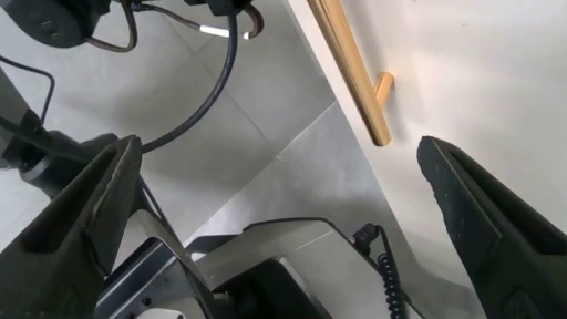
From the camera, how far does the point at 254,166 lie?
97.6cm

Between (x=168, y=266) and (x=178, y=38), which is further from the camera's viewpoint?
(x=178, y=38)

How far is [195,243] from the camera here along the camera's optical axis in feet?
2.24

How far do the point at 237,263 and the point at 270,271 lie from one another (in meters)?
0.07

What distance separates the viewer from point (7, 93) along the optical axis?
374mm

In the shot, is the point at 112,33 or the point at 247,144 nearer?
the point at 112,33

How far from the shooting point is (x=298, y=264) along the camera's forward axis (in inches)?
22.61

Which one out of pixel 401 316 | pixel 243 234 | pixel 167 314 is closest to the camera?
pixel 167 314

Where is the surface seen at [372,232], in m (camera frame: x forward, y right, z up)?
(0.580, 0.138, -0.113)

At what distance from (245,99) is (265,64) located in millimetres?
91

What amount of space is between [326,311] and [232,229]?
1.630 feet

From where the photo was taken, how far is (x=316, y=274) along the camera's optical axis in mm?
558

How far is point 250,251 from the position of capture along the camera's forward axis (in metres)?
0.62

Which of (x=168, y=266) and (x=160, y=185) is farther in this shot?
(x=160, y=185)

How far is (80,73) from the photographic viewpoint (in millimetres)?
641

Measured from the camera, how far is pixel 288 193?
0.94 m

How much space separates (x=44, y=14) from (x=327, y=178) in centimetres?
70.6

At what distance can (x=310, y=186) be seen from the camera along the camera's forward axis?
0.91 meters

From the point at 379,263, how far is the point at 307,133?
494 millimetres

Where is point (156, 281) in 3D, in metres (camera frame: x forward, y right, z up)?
(0.400, -0.143, -0.138)

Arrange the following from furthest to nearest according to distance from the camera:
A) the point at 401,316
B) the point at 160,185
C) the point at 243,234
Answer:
1. the point at 160,185
2. the point at 243,234
3. the point at 401,316

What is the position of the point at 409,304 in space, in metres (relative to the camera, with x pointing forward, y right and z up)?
(0.509, 0.170, -0.197)

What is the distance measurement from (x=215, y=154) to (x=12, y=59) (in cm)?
45.7
